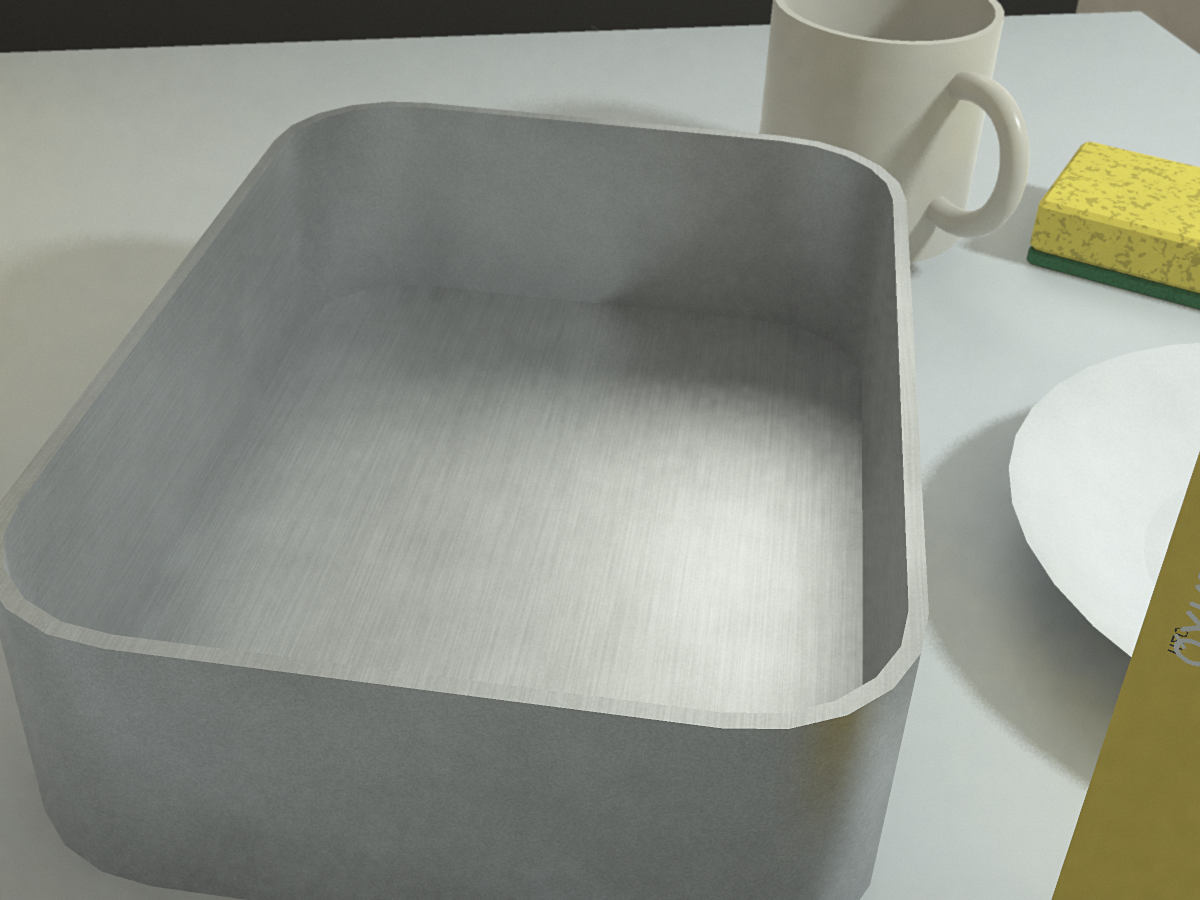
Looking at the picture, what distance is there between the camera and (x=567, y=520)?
0.435 meters

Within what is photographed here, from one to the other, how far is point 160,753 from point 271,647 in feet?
0.275

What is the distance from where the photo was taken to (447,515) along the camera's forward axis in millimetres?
435

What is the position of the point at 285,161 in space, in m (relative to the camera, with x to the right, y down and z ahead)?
(-0.098, -0.090, 0.477)

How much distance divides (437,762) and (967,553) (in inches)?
7.78

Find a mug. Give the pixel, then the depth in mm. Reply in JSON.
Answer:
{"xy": [902, 102], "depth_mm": 534}

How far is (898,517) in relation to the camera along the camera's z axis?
0.346 m

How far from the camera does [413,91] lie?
689 mm

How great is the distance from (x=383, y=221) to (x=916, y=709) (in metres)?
0.253

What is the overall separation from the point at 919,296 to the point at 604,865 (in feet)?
1.007

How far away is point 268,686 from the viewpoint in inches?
11.40

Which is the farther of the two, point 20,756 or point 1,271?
point 1,271

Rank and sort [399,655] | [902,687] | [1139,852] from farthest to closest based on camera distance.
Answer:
[399,655]
[902,687]
[1139,852]

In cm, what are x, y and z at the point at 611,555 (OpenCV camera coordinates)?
(0.3, 2.9, 42.3)

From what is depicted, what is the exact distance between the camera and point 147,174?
61.0cm

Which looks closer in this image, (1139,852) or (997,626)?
(1139,852)

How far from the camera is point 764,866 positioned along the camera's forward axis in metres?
0.302

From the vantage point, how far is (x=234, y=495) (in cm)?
43.9
